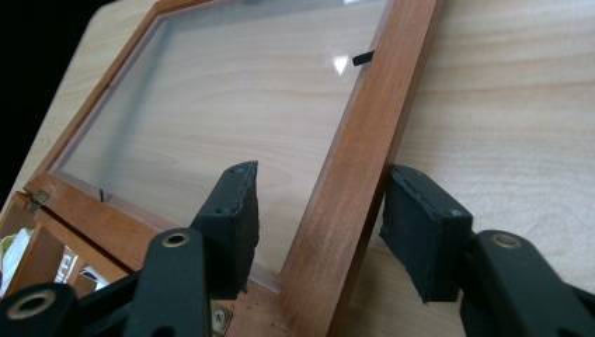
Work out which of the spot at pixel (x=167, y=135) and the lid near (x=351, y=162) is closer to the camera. The lid near (x=351, y=162), by the look of it.
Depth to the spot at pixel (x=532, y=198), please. About 4.1 inches.
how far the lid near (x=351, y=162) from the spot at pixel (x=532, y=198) About 2.7 inches, straight-line.
